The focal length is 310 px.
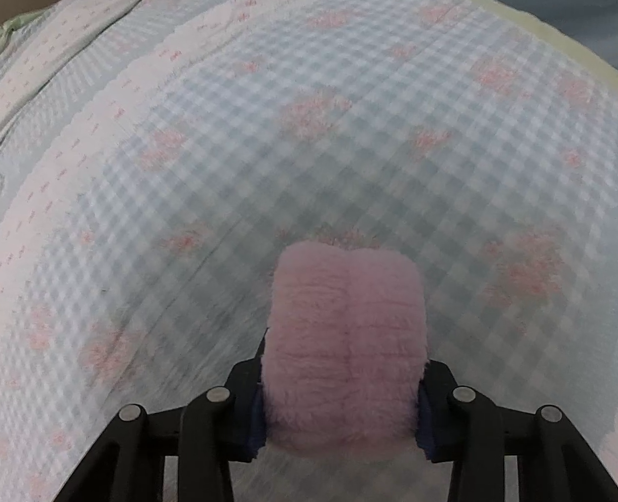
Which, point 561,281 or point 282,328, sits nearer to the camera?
point 282,328

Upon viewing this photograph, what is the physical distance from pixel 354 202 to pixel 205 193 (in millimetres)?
87

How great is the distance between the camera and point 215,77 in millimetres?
219

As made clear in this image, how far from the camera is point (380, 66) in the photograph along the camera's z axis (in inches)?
7.58

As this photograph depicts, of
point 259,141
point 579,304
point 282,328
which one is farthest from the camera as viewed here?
point 259,141

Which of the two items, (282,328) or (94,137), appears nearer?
(282,328)

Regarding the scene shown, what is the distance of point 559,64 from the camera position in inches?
6.88

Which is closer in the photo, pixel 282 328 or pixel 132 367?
pixel 282 328

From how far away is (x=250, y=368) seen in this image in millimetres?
89

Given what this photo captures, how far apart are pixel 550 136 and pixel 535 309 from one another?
12.5 cm

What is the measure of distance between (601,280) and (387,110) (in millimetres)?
169

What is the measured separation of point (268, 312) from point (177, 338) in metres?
0.054

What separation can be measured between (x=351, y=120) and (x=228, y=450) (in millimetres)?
177

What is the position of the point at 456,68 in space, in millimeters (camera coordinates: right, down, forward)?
(108, -140, 182)

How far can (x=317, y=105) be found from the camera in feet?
0.603

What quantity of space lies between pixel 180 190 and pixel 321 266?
123mm

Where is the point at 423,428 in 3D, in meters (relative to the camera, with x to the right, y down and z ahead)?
(0.030, 0.049, 0.069)

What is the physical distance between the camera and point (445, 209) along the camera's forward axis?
14.4cm

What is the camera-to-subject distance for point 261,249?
0.509ft

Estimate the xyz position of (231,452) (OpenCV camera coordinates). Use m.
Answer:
(-0.021, 0.051, 0.064)

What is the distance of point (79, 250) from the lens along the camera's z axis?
0.599ft

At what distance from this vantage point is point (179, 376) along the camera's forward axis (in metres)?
0.142

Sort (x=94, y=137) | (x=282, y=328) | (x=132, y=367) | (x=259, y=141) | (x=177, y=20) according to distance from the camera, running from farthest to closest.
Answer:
1. (x=177, y=20)
2. (x=94, y=137)
3. (x=259, y=141)
4. (x=132, y=367)
5. (x=282, y=328)
